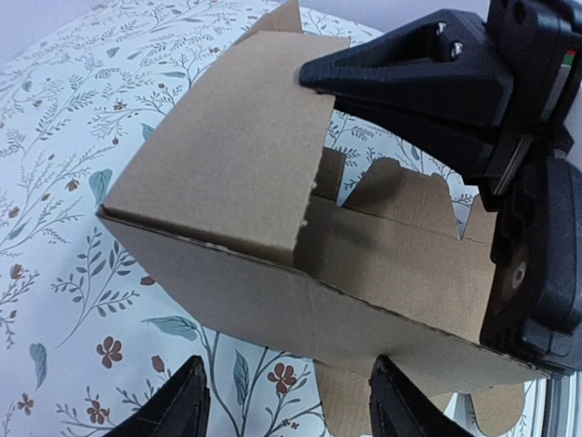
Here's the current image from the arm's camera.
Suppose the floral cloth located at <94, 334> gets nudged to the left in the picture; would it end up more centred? no
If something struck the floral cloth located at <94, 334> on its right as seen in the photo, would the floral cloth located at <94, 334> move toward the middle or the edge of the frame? the edge
